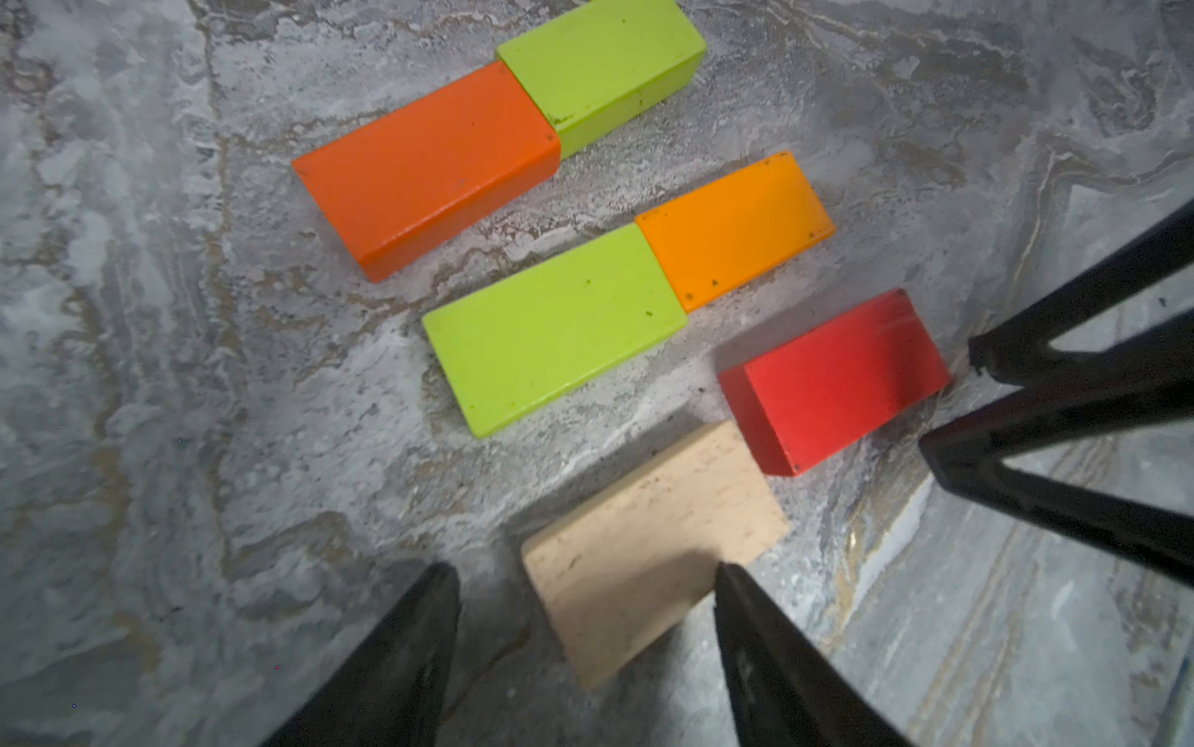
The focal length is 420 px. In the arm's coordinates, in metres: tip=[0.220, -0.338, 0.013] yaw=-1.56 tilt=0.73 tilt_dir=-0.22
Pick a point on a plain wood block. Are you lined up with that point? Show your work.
Plain wood block: at (651, 549)
Going straight down, the gripper lands at: (588, 588)
Error right in the picture ≈ 0.012 m
Error up in the picture ≈ 0.009 m
Picture right, in the arm's axes = (cos(yaw), sin(yaw)) = (cos(-1.56), sin(-1.56)) = (0.011, -1.000)
Picture up, in the arm's axes = (-sin(yaw), cos(yaw)) = (1.000, 0.011)
Move = error right × picture right + error up × picture up = 0.012 × (0.011, -1.000) + 0.009 × (1.000, 0.011) = (0.009, -0.012) m
New position = tip + move = (0.220, -0.338) + (0.009, -0.012) = (0.229, -0.350) m
Length of the move = √(0.009² + (-0.012)²) = 0.015 m
Lined up (within 0.02 m)? 0.015 < 0.02, so yes
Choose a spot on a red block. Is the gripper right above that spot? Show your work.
Red block: at (834, 381)
Going straight down, the gripper lands at: (588, 588)
Error right in the picture ≈ 0.062 m
Error up in the picture ≈ 0.045 m
Picture right, in the arm's axes = (cos(yaw), sin(yaw)) = (cos(-1.56), sin(-1.56)) = (0.011, -1.000)
Picture up, in the arm's axes = (-sin(yaw), cos(yaw)) = (1.000, 0.011)
Move = error right × picture right + error up × picture up = 0.062 × (0.011, -1.000) + 0.045 × (1.000, 0.011) = (0.046, -0.062) m
New position = tip + move = (0.220, -0.338) + (0.046, -0.062) = (0.266, -0.400) m
Length of the move = √(0.046² + (-0.062)²) = 0.077 m
Lined up (within 0.02 m)? 0.077 ≥ 0.02, so no
